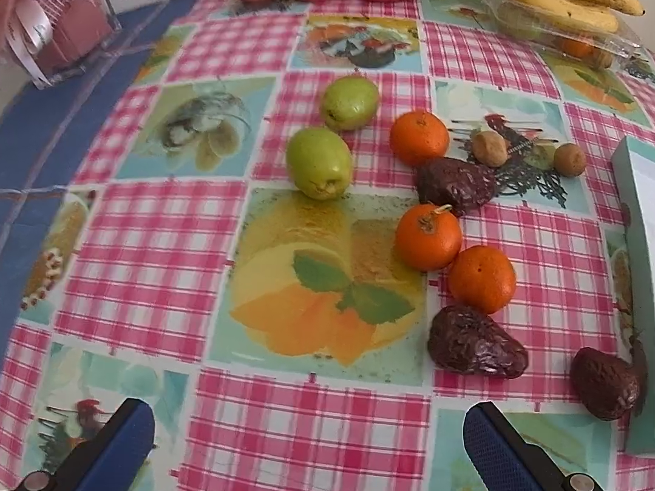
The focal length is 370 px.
(1) From the camera's view, the space between the orange at (482, 274) and the green round fruit at (317, 156) lies on which side of the orange at (482, 274), right or left?
(A) left (B) right
Solution: (A)
(2) Scanning the image left to right, which of the green round fruit at (317, 156) or the orange at (482, 274) would the arm reach last?
(A) the orange (B) the green round fruit
Solution: (A)
(3) If the picture loses rows of pixels from its top, does the green round fruit at (317, 156) outlast the orange at (482, 274)?
(A) no (B) yes
Solution: (A)
